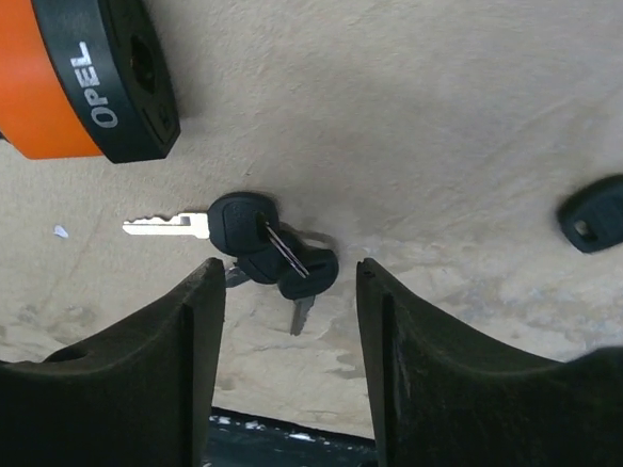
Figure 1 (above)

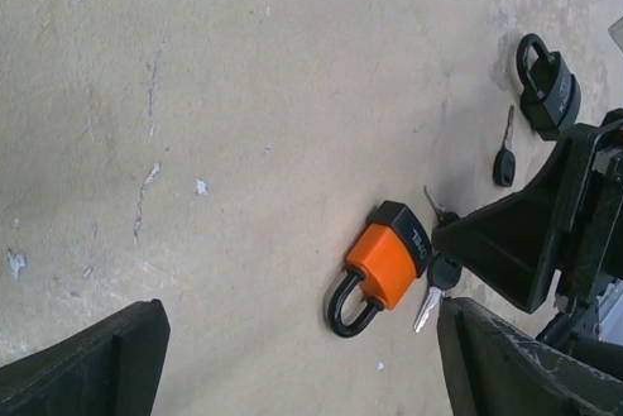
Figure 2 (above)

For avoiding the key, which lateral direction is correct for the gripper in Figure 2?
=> left
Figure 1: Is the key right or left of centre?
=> right
